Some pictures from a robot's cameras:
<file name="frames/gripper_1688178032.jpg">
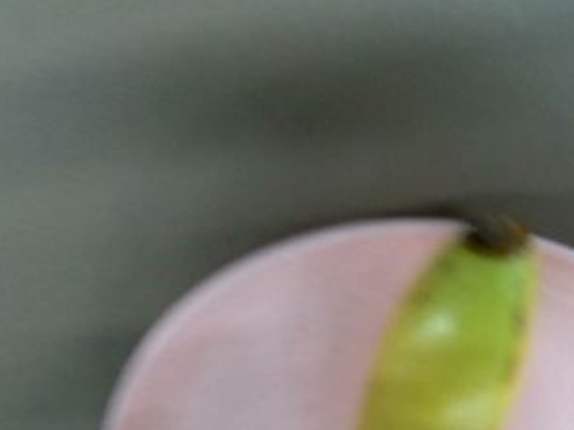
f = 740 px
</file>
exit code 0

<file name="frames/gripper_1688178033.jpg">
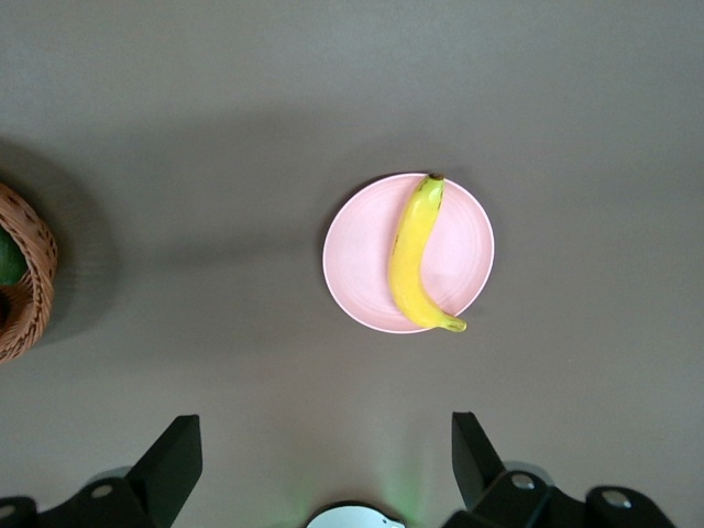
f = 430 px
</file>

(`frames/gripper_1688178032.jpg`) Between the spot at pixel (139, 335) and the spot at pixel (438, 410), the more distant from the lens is the spot at pixel (139, 335).
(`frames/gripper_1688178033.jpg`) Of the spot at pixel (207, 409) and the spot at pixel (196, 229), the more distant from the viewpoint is the spot at pixel (207, 409).
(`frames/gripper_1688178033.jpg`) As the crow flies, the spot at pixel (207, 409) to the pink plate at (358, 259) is 306 millimeters.
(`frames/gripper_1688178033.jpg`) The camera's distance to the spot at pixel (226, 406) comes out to 586 millimeters.
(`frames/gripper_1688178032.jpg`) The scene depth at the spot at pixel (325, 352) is 224 millimeters.
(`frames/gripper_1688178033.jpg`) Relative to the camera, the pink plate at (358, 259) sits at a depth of 502 millimeters.
